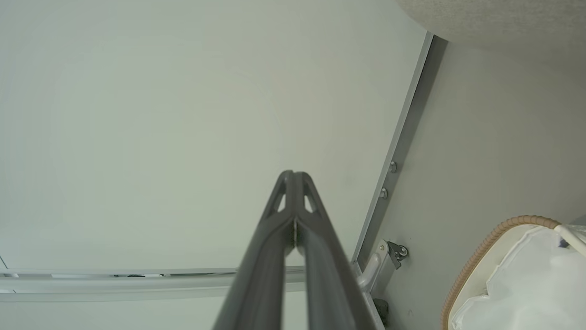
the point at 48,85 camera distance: 51.3cm.
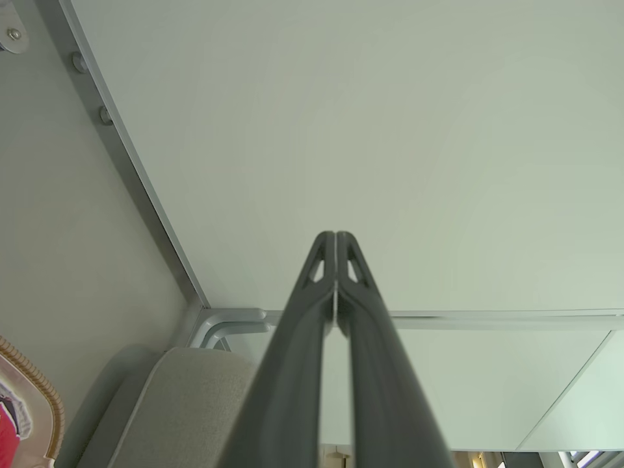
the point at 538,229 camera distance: 60.9cm.
